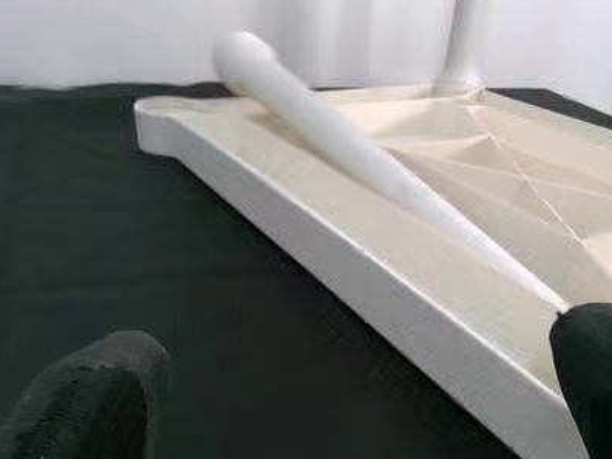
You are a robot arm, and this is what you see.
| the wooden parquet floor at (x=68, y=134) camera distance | Not in view. |
